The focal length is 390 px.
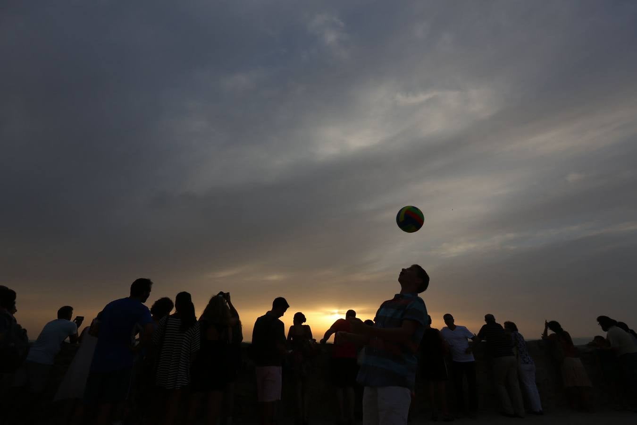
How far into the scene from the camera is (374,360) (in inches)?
131

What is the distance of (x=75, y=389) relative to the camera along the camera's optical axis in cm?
543

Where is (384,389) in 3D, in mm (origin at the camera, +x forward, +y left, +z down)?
(3172, -537, 1432)

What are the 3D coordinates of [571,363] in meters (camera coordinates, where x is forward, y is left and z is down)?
(9.43, -6.09, 3.63)

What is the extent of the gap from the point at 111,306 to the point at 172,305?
4.67ft

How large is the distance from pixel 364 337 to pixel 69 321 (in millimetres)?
5361

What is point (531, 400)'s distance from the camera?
888cm

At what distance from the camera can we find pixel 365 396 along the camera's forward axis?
3.34 meters

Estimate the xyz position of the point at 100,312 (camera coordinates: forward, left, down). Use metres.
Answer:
(5.75, 3.20, 1.47)

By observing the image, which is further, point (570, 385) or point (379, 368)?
point (570, 385)

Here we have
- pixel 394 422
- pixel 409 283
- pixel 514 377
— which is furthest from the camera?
pixel 514 377

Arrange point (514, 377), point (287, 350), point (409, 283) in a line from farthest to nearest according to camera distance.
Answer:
point (514, 377)
point (287, 350)
point (409, 283)

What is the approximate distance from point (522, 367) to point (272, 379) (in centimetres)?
617

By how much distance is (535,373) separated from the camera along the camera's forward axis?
944 centimetres

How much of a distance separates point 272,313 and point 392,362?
3.63 metres

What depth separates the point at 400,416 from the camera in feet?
10.2

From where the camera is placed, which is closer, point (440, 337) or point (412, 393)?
point (412, 393)

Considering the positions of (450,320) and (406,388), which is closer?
(406,388)

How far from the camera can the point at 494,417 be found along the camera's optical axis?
335 inches

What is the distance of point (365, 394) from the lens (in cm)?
336

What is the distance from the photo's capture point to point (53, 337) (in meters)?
6.20

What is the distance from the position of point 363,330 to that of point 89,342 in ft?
14.9

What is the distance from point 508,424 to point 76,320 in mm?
8296
